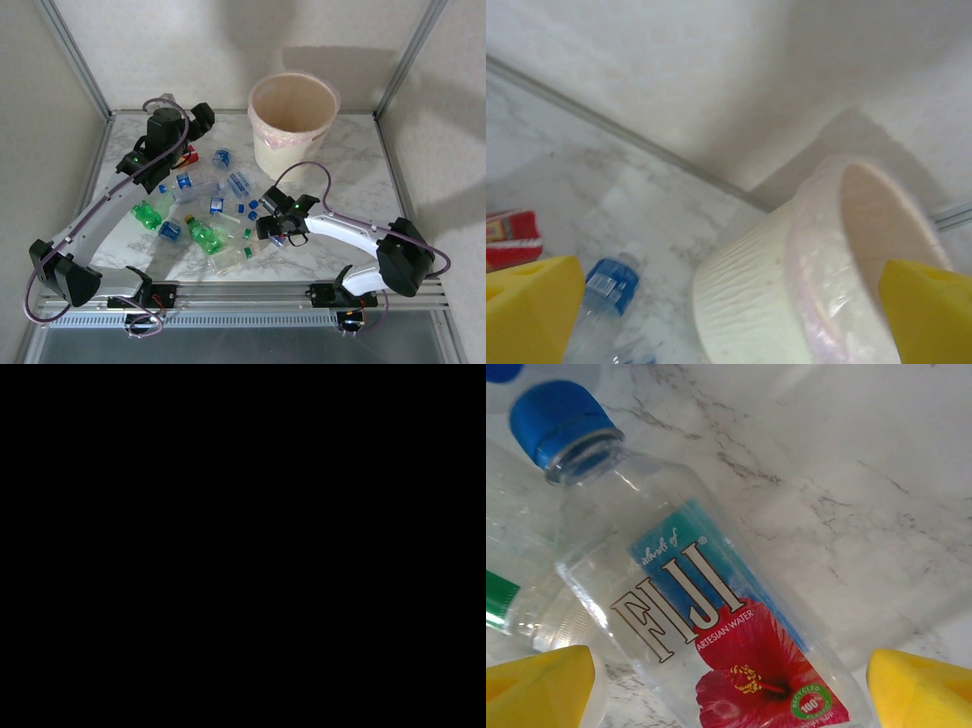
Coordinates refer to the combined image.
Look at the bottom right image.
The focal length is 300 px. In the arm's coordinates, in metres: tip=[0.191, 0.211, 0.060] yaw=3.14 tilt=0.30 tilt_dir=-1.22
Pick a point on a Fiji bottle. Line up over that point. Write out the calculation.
Fiji bottle: at (714, 614)
Where the gripper would land: (731, 663)
Gap right in the picture ≈ -0.005 m
Gap up in the picture ≈ 0.017 m
Picture right, in the arm's axes = (cos(yaw), sin(yaw)) = (cos(3.14), sin(3.14)) = (-1.000, 0.002)
Picture up, in the arm's axes = (-sin(yaw), cos(yaw)) = (-0.002, -1.000)
Move = gap right × picture right + gap up × picture up = -0.005 × (-1.000, 0.002) + 0.017 × (-0.002, -1.000) = (0.005, -0.017) m
New position = tip + move = (0.191, 0.211) + (0.005, -0.017) = (0.196, 0.194) m
Distance to move = √(0.005² + (-0.017)²) = 0.018 m
Lined up before moving (within 0.02 m)? 0.018 < 0.02, so yes
